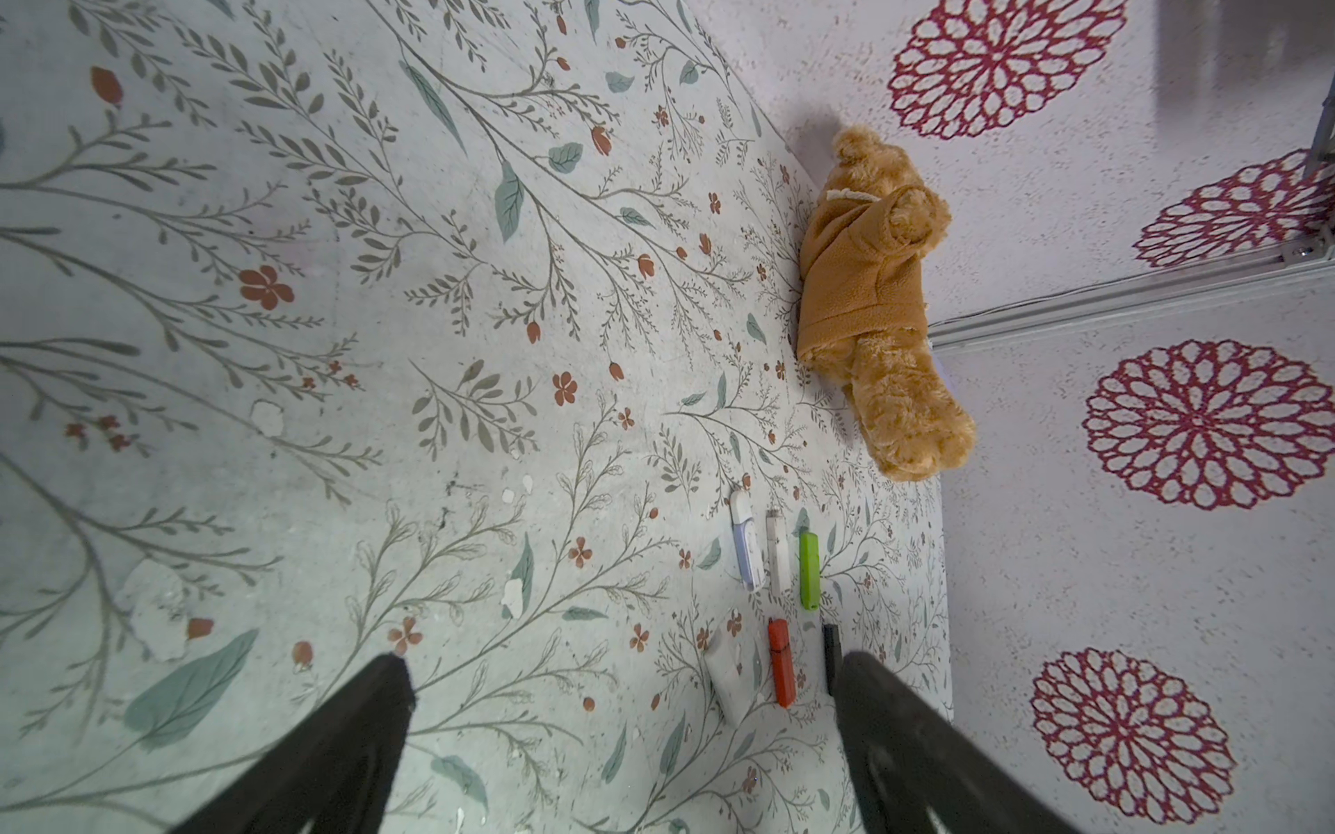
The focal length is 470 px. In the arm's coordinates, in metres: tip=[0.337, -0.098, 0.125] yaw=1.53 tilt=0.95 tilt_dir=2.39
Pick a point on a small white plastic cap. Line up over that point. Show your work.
Small white plastic cap: at (739, 502)
Going straight down, the gripper lands at: (420, 597)
Error right in the image ≈ 0.221 m
Error up in the image ≈ 0.038 m
Image right, in the arm's axes = (cos(yaw), sin(yaw)) = (cos(1.53), sin(1.53)) = (0.041, 0.999)
Image up, in the arm's axes = (-sin(yaw), cos(yaw)) = (-0.999, 0.041)
Move = error right × image right + error up × image up = 0.221 × (0.041, 0.999) + 0.038 × (-0.999, 0.041) = (-0.029, 0.222) m
New position = tip + move = (0.337, -0.098) + (-0.029, 0.222) = (0.308, 0.124) m
Length of the move = √((-0.029)² + 0.222²) = 0.224 m
Already lined up (within 0.02 m)? 0.224 ≥ 0.02, so no
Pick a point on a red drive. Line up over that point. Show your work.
Red drive: at (781, 652)
Going straight down, the gripper lands at: (420, 597)
Error right in the image ≈ 0.274 m
Error up in the image ≈ -0.069 m
Image right, in the arm's axes = (cos(yaw), sin(yaw)) = (cos(1.53), sin(1.53)) = (0.041, 0.999)
Image up, in the arm's axes = (-sin(yaw), cos(yaw)) = (-0.999, 0.041)
Move = error right × image right + error up × image up = 0.274 × (0.041, 0.999) + (-0.069) × (-0.999, 0.041) = (0.080, 0.271) m
New position = tip + move = (0.337, -0.098) + (0.080, 0.271) = (0.417, 0.173) m
Length of the move = √(0.080² + 0.271²) = 0.283 m
Already lined up (within 0.02 m)? 0.283 ≥ 0.02, so no
